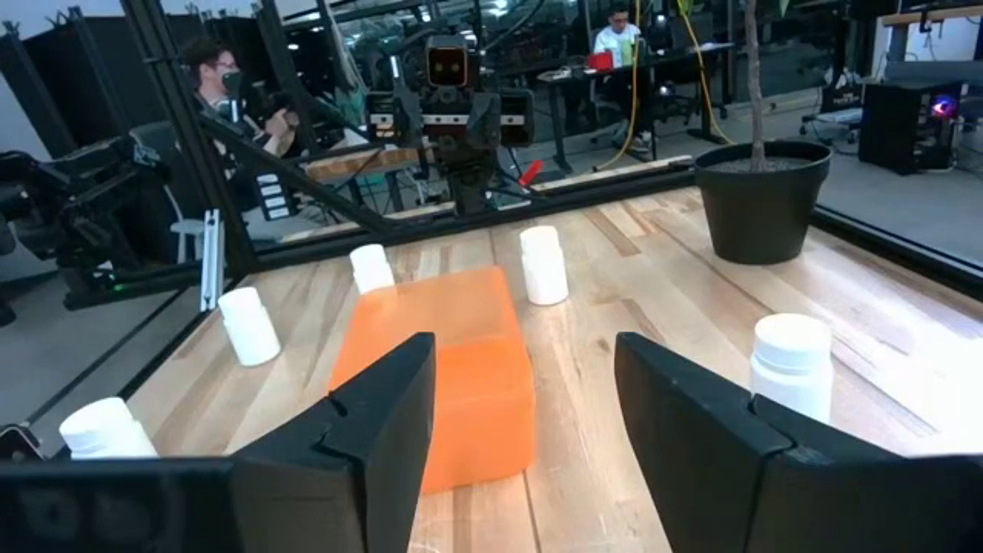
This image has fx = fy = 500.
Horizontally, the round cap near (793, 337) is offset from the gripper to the right.
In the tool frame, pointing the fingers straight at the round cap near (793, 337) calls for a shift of 151 mm to the right and 66 mm down.
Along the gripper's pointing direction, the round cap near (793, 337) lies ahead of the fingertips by 139 mm.
